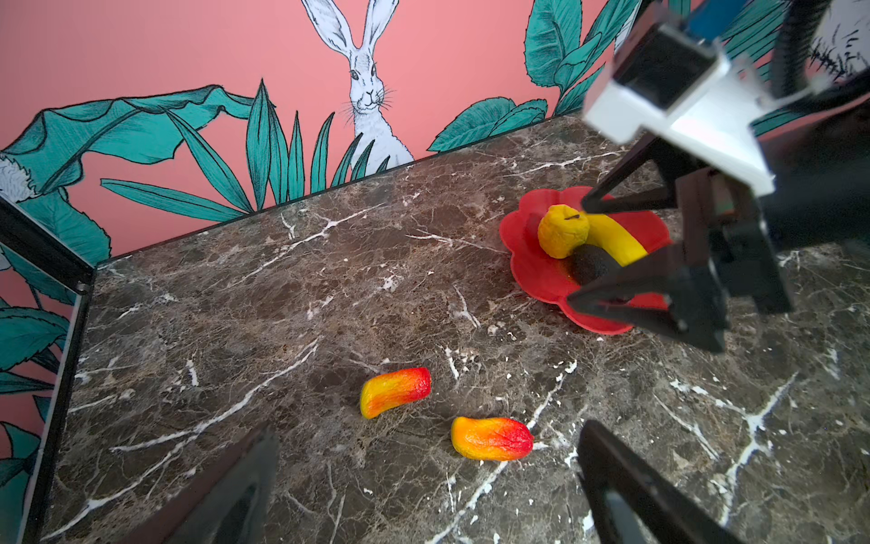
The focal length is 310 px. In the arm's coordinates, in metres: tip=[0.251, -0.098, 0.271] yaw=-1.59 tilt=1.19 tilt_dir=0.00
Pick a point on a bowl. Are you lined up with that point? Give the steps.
Bowl: at (526, 277)
Going straight down, the gripper lands at: (434, 516)
Gap right in the picture ≈ 0.134 m
Gap up in the picture ≈ 0.244 m
Picture right, in the arm's axes = (cos(yaw), sin(yaw)) = (cos(-1.59), sin(-1.59)) = (-0.019, -1.000)
Picture up, in the arm's axes = (-sin(yaw), cos(yaw)) = (1.000, -0.019)
Move = gap right × picture right + gap up × picture up = 0.134 × (-0.019, -1.000) + 0.244 × (1.000, -0.019) = (0.241, -0.139) m
New position = tip + move = (0.251, -0.098) + (0.241, -0.139) = (0.492, -0.237) m
Length of the move = √(0.241² + (-0.139)²) = 0.278 m
Lined up (within 0.02 m)? 0.278 ≥ 0.02, so no
